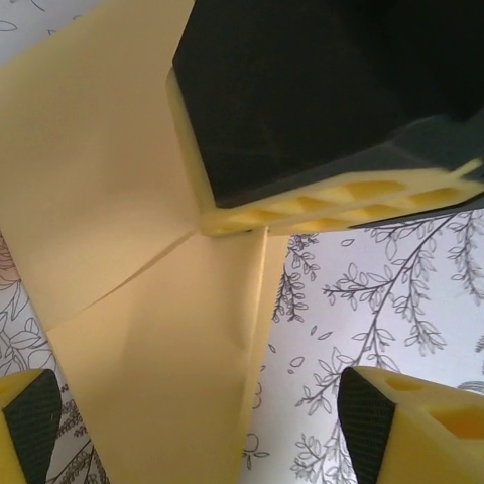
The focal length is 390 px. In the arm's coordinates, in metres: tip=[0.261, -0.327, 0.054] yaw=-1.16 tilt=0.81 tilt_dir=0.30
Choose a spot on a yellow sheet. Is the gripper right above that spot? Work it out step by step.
Yellow sheet: at (152, 308)
Spot straight below the gripper: (185, 387)
Gap right in the image: about -0.011 m
Gap up in the image: about 0.025 m
Image right, in the arm's axes = (cos(yaw), sin(yaw)) = (cos(-1.16), sin(-1.16)) = (0.399, -0.917)
Image up, in the arm's axes = (-sin(yaw), cos(yaw)) = (0.917, 0.399)
Move = gap right * image right + gap up * image up = -0.011 * (0.399, -0.917) + 0.025 * (0.917, 0.399) = (0.019, 0.020) m
Target = tip + move = (0.261, -0.327) + (0.019, 0.020) = (0.280, -0.307) m
Length of the move = sqrt(0.019^2 + 0.020^2) = 0.028 m
Lined up (within 0.02 m)? 0.028 >= 0.02, so no
